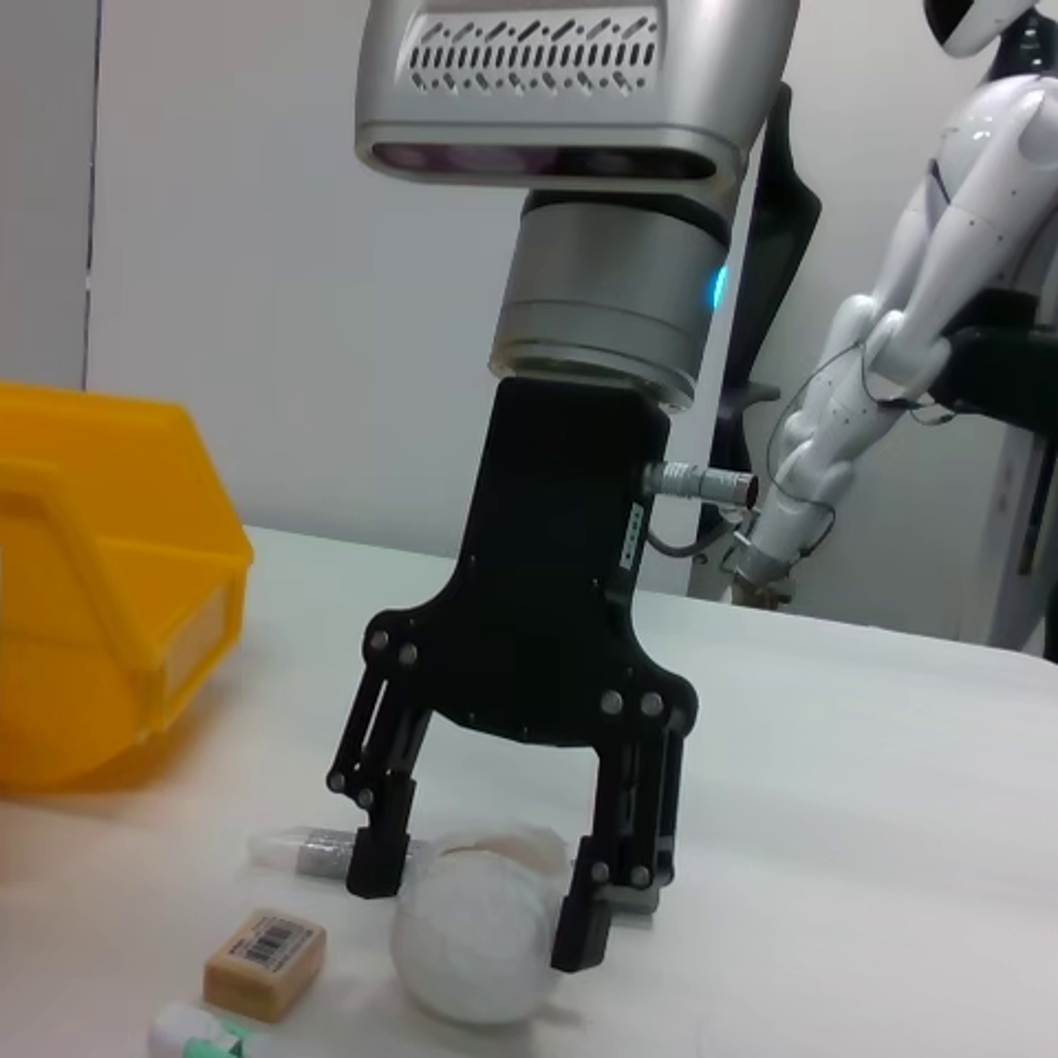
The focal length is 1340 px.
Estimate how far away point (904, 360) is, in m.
1.896
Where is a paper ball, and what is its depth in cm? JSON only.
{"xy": [474, 946], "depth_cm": 34.6}
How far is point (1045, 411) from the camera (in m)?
1.889
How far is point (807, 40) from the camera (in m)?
2.524
